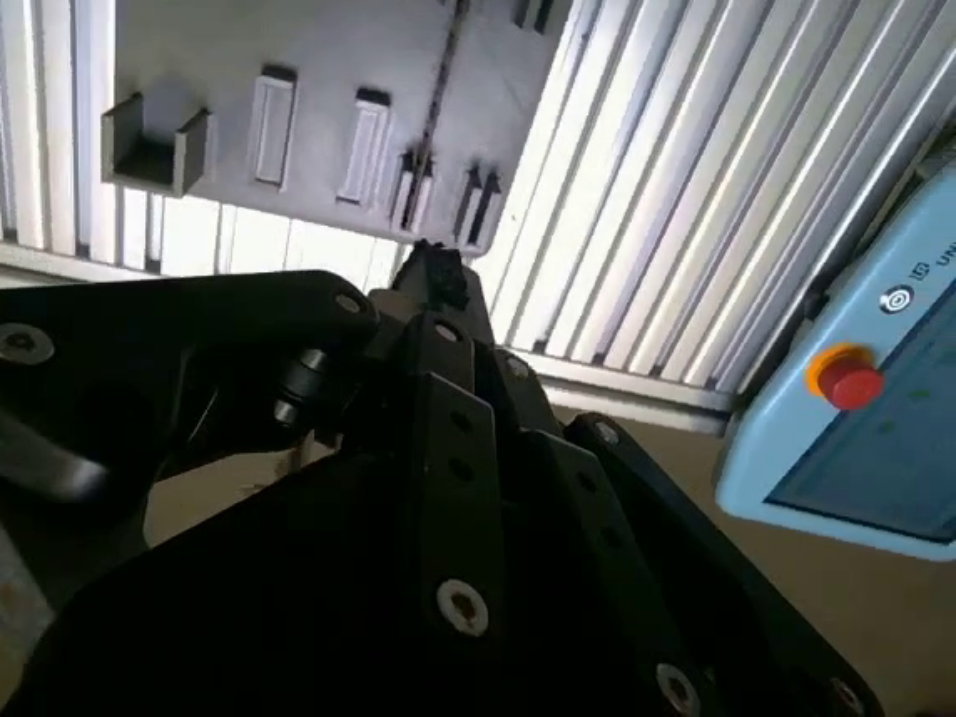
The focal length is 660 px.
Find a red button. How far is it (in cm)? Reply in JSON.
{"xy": [849, 381], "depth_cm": 35.6}
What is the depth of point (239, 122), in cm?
33.3
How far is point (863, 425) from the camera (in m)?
0.40
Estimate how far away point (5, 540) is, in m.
0.06
